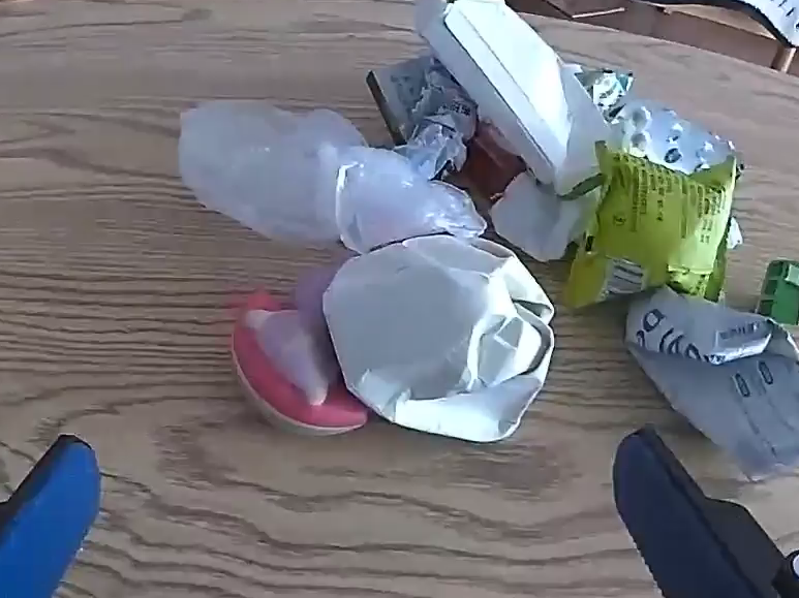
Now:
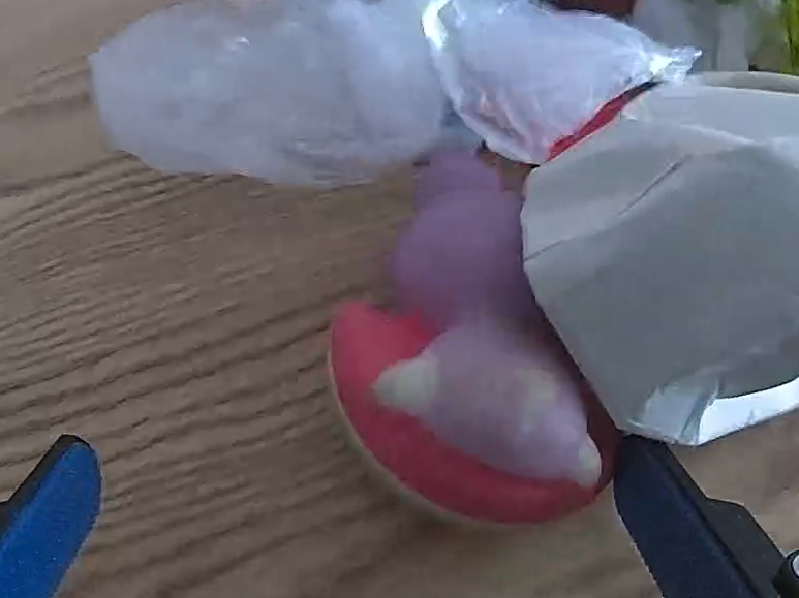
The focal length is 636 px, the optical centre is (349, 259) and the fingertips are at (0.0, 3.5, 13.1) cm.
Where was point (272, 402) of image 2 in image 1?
[211, 331]
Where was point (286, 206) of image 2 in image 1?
[261, 241]
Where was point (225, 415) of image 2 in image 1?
[182, 329]
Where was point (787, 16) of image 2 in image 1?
[592, 217]
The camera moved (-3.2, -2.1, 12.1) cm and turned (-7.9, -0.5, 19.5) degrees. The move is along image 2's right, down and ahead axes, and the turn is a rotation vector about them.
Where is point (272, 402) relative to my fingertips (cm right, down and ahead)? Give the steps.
Match in image 1: (211, 331)
Lens distortion: small
Corrected for the turn = (211, 331) rotated by (7.9, 0.5, -19.5) degrees = (235, 285)
Disparity in y = 285 - 402 = -117 px
Pixels from centre = 285 - 259 = 26 px
Depth = (focal length · move down - pixels from centre · move ahead) / disparity = (636 · (-2.1) - 26 · 12.1) / (-117) = (-1335.6 - 314.6) / (-117) = -1650.2 / (-117) = 14.1 cm
Right of the camera = (x - centre x) · depth / focal length = (272 - 349) · 14.1 / 636 = -1.7 cm
Down from the camera = (y - centre y) · depth / focal length = (402 - 259) · 14.1 / 636 = 3.2 cm
Offset = (right, down, depth) - fingertips = (-1.7, 3.2, 14.1) - (0.0, 3.5, 13.1) = (-1.7, -0.3, 1.0) cm
Between the fingers? maybe
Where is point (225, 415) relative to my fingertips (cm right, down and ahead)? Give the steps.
Match in image 1: (182, 329)
Lens distortion: small
Corrected for the turn = (182, 329) rotated by (7.9, 0.5, -19.5) degrees = (207, 293)
Disparity in y = 293 - 415 = -122 px
Pixels from centre = 293 - 259 = 34 px
Depth = (focal length · move down - pixels from centre · move ahead) / disparity = (636 · (-2.1) - 34 · 12.1) / (-122) = (-1335.6 - 411.4) / (-122) = -1747 / (-122) = 14.3 cm
Right of the camera ≈ -2.9 cm
Down from the camera ≈ 3.7 cm
Offset = (right, down, depth) - fingertips = (-2.9, 3.7, 14.3) - (0.0, 3.5, 13.1) = (-2.9, 0.2, 1.2) cm
Between the fingers? maybe
